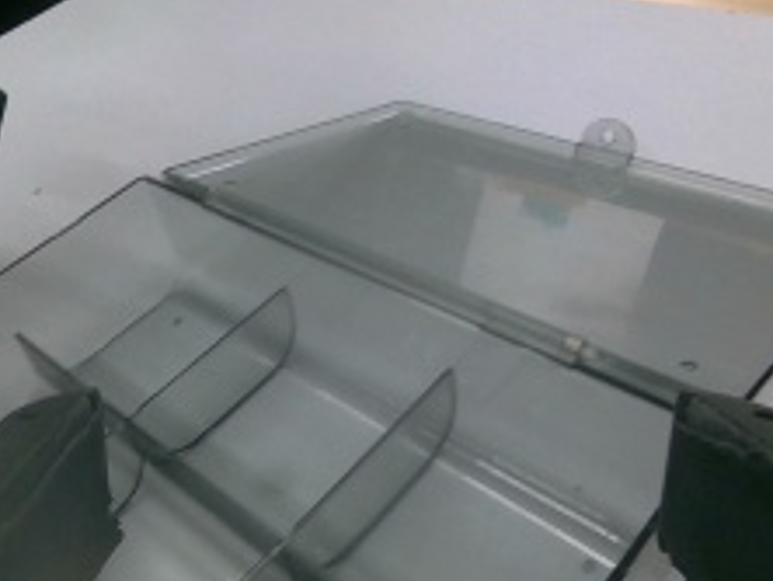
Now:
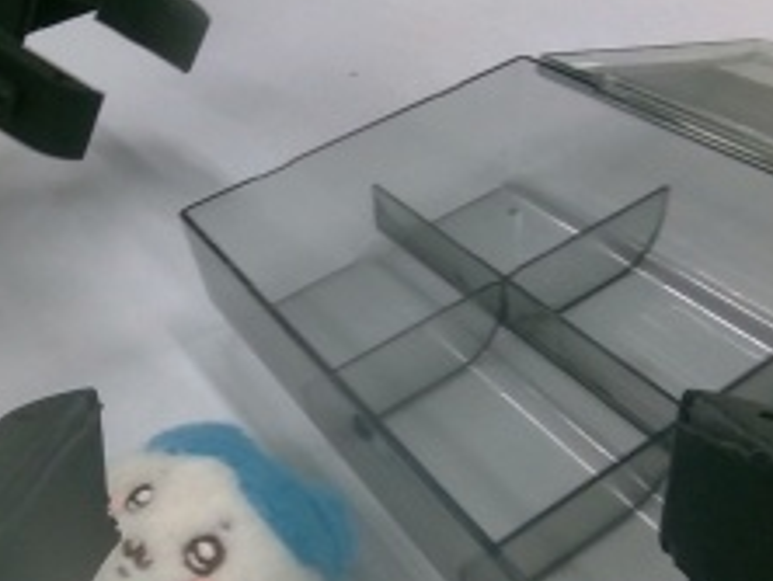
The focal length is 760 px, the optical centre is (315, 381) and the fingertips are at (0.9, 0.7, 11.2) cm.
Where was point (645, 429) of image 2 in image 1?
[265, 549]
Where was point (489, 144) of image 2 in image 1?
[135, 264]
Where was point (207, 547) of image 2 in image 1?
out of view
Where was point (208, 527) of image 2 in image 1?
out of view
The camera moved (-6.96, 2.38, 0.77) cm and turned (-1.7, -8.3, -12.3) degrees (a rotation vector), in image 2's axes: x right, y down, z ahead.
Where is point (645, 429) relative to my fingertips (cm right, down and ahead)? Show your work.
Same point in image 1: (265, 549)
Lens distortion: small
Corrected for the turn = (265, 549) rotated by (1.7, 8.3, 12.3) degrees = (342, 523)
Disparity in x = 342 − 645 = -303 px
Pixels from centre = 342 − 315 = 27 px
Depth = (focal length × move right − pixels from centre × move ahead) ÷ disparity = (760 × (-6.96) − 27 × 0.77) ÷ (-303) = (-5289.6 − 20.79) ÷ (-303) = -5310.39 ÷ (-303) = 17.5 cm
Right of the camera = (x − centre x) × depth ÷ focal length = (645 − 315) × 17.5 ÷ 760 = 7.6 cm
Down from the camera = (y − centre y) × depth ÷ focal length = (429 − 381) × 17.5 ÷ 760 = 1.1 cm
Offset = (right, down, depth) − fingertips = (7.6, 1.1, 17.5) − (0.9, 0.7, 11.2) = (6.7, 0.4, 6.3) cm
Would closing now pinch that exact spot? no
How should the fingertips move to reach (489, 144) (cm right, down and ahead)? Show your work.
Same point in image 1: (135, 264)
Lens distortion: small
Corrected for the turn = (135, 264) rotated by (1.7, 8.3, 12.3) degrees = (277, 220)
Disparity in x = 277 − 489 = -212 px
Pixels from centre = 277 − 315 = -38 px
Depth = (focal length × move right − pixels from centre × move ahead) ÷ disparity = (760 × (-6.96) − (-38) × 0.77) ÷ (-212) = (-5289.6 − (-29.26)) ÷ (-212) = -5260.34 ÷ (-212) = 24.8 cm
Right of the camera = (x − centre x) × depth ÷ focal length = (489 − 315) × 24.8 ÷ 760 = 5.7 cm
Down from the camera = (y − centre y) × depth ÷ focal length = (144 − 381) × 24.8 ÷ 760 = -7.7 cm
Offset = (right, down, depth) − fingertips = (5.7, -7.7, 24.8) − (0.9, 0.7, 11.2) = (4.8, -8.4, 13.6) cm
Would closing now pinch that exact spot? no
